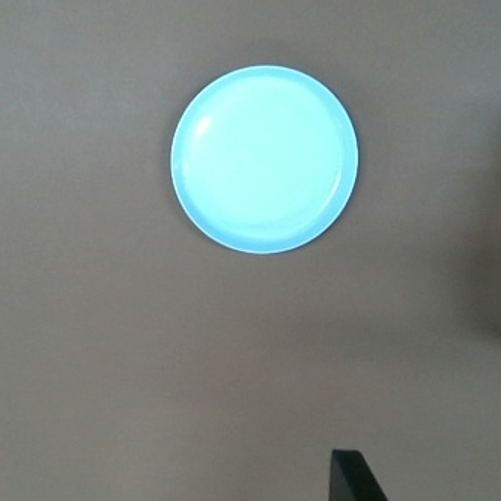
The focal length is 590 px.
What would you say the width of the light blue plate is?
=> 18.5 cm.
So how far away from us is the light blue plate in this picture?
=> 58.9 cm.
